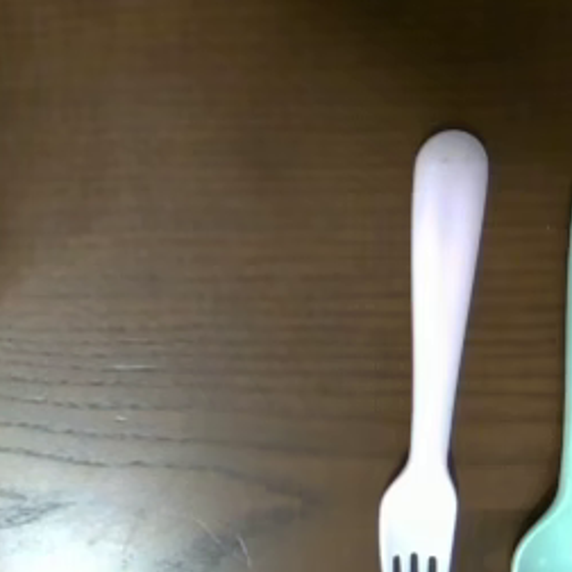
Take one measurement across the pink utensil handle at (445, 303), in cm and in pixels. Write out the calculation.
Physical size ≈ 10.5 cm
Endpoints: (440, 466), (452, 130)
Size in the image = √((452 − 440)² + (466 − 130)²) = 336 px
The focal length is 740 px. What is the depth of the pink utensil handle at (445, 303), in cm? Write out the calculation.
Distance = focal length × physical size / size in the image = 740 × 10.5 / 336 = 23.1 cm
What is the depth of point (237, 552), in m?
0.256
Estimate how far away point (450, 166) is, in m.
0.220
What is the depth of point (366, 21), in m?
0.219
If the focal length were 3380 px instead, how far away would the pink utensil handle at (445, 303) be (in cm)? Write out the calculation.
Distance = focal length × physical size / size in the image = 3380 × 10.5 / 336 = 105.6 cm
